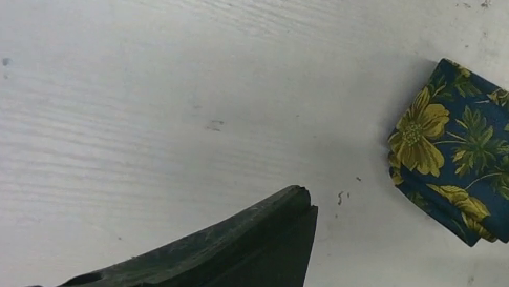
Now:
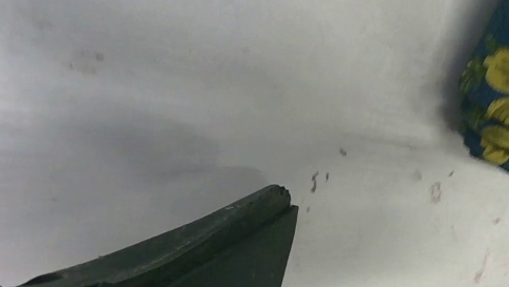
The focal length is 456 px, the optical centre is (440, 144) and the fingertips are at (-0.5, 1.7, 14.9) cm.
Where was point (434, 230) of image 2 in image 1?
[431, 239]
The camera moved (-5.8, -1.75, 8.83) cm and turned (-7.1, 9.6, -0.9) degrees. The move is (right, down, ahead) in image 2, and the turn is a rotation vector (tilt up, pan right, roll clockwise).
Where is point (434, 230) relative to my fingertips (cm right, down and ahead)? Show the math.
Same point in image 1: (431, 239)
Lens distortion: small
Corrected for the turn = (431, 239) rotated by (7.1, -9.6, 0.9) degrees = (353, 182)
Parallax in x = 353 - 434 = -81 px
Pixels from centre = 353 - 440 = -87 px
Depth = (focal length × move right - pixels from centre × move ahead) / parallax = (456 × (-5.8) - (-87) × 8.83) / (-81) = (-2644.8 - (-768.21)) / (-81) = -1876.59 / (-81) = 23.2 cm
Right of the camera = (x - centre x) × depth / focal length = (434 - 440) × 23.2 / 456 = -0.3 cm
Down from the camera = (y - centre y) × depth / focal length = (230 - 144) × 23.2 / 456 = 4.4 cm
From the fingertips = (right, down, depth) - fingertips = (-0.3, 4.4, 23.2) - (-0.5, 1.7, 14.9) = (0.2, 2.7, 8.3) cm
Between the fingers? no
